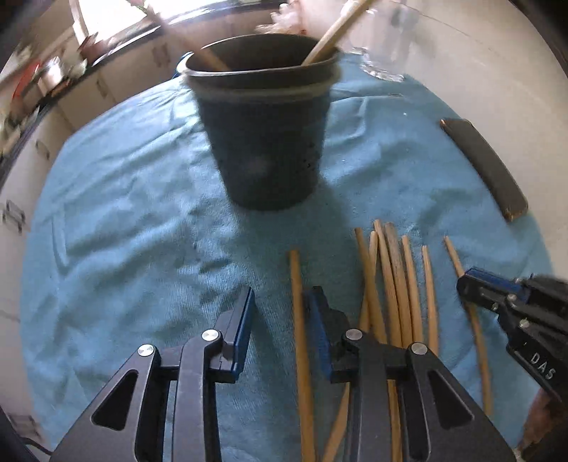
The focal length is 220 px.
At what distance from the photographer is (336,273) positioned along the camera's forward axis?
13.3 centimetres

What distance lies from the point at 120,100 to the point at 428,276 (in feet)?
4.847

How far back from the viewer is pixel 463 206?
0.154m

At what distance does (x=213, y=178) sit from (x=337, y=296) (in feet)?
0.425

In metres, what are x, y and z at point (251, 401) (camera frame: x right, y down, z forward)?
(-0.018, 0.096, 0.099)

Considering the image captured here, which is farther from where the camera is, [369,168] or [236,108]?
[369,168]

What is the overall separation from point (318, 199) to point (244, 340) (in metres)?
0.110

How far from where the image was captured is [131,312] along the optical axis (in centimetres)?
12.1

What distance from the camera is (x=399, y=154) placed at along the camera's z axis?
0.178m

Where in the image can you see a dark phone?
(487, 167)

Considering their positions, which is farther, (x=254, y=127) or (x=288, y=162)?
(x=288, y=162)

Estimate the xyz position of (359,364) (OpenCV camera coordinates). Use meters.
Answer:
(0.027, 0.044, 0.063)

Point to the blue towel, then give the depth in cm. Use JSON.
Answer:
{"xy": [124, 213], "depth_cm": 15.7}

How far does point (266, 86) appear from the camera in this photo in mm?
69

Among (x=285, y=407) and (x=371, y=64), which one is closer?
(x=285, y=407)

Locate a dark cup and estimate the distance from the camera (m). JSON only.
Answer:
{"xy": [266, 142], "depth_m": 0.097}

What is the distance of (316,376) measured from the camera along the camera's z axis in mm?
106

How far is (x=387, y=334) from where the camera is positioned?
0.114m

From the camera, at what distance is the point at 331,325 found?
86 mm

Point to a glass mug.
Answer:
(386,43)

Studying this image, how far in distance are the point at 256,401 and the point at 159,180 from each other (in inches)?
7.42
